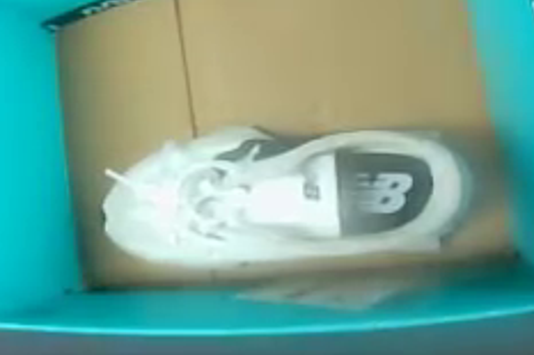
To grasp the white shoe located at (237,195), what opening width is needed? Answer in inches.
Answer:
It's about 3.1 in across.
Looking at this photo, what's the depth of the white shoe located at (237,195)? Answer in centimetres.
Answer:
That's 32.7 cm.
